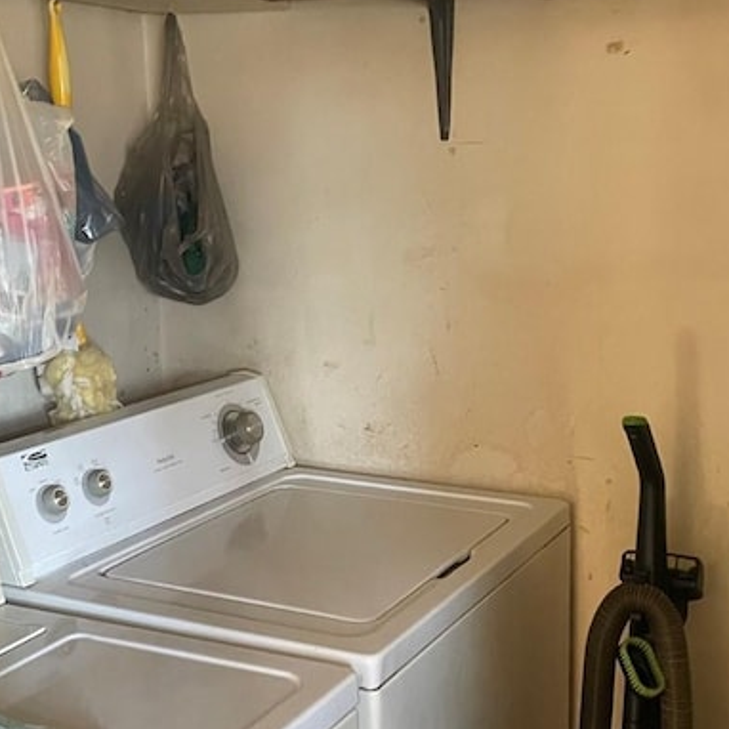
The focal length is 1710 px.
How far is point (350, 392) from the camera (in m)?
2.42
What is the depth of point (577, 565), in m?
2.30
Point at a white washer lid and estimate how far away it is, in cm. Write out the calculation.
Location: (317, 550)
Endpoints: (107, 573), (504, 523)
Size in pixels = √((504 − 107)² + (573 − 523)²) = 400 px
True size ≈ 48.9 cm
Distance from the camera = focal length × true size ÷ size in pixels = 1710 × 48.9 ÷ 400 = 209.0 cm
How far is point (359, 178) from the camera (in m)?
2.37
